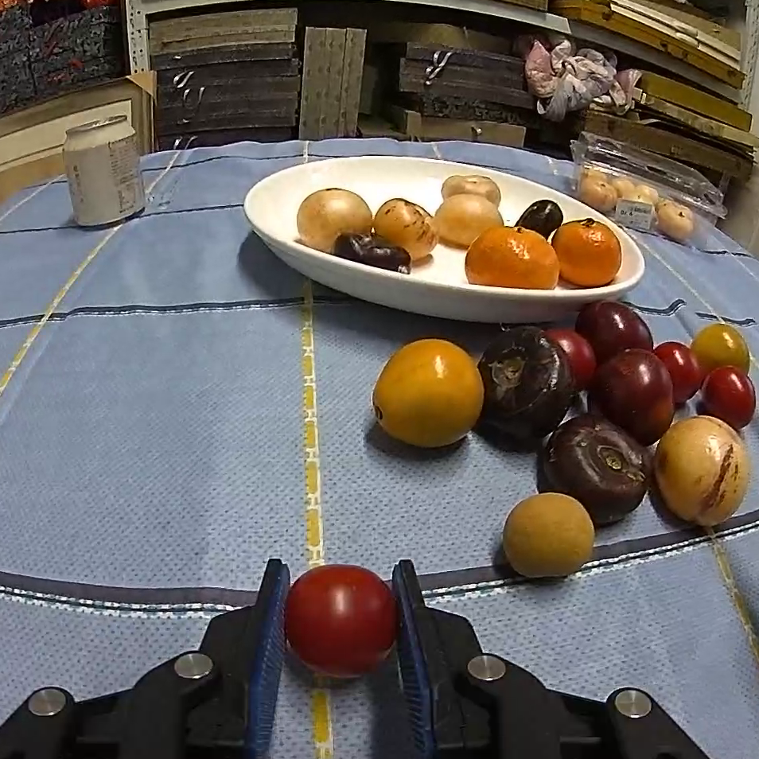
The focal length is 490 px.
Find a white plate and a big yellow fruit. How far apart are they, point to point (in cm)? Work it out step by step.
White plate: at (438, 287), depth ~ 19.4 cm
Big yellow fruit: at (429, 391), depth ~ 16.1 cm
Difference in the image plane ~ 5.0 cm
Depth difference = 19.4 - 16.1 = 3.3 cm
Straight-line distance = sqrt(difference in the image plane**2 + depth difference**2) = sqrt(5.0**2 + 3.3**2) = 6.0 cm
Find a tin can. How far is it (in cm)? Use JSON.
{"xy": [102, 157], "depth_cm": 30.0}
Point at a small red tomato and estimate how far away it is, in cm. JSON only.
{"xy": [340, 613], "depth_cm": 10.6}
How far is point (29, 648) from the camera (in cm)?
12.1
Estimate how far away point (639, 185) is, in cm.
39.6
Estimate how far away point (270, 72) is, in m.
1.00
